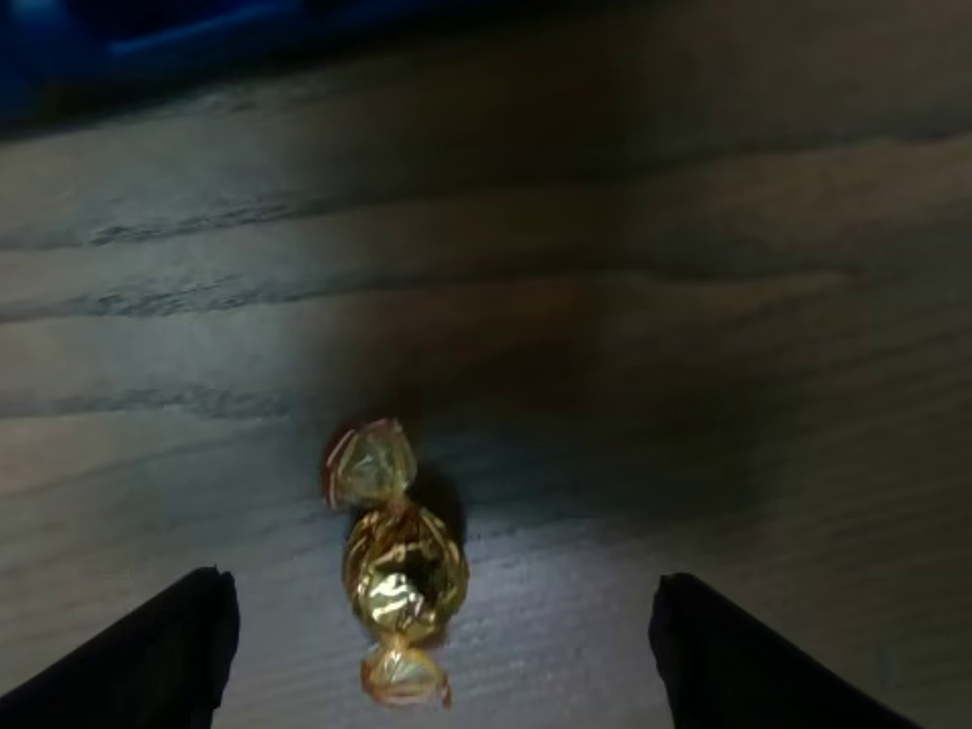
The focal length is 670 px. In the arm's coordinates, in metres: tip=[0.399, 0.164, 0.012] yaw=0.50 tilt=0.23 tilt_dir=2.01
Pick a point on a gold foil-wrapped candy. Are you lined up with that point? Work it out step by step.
Gold foil-wrapped candy: pixel (397, 584)
Spot straight below the gripper: (453, 512)
Gap right in the image ≈ -0.009 m
Gap up in the image ≈ -0.010 m
Image right, in the arm's axes = (cos(yaw), sin(yaw)) = (cos(0.50), sin(0.50)) = (0.878, 0.479)
Image up, in the arm's axes = (-sin(yaw), cos(yaw)) = (-0.479, 0.878)
Move = gap right × image right + gap up × image up = -0.009 × (0.878, 0.479) + (-0.010) × (-0.479, 0.878) = (-0.003, -0.013) m
Goal = tip + move = (0.399, 0.164) + (-0.003, -0.013) = (0.396, 0.151) m
Distance to move = √((-0.003)² + (-0.013)²) = 0.013 m
Lined up (within 0.02 m)? 0.013 < 0.02, so yes
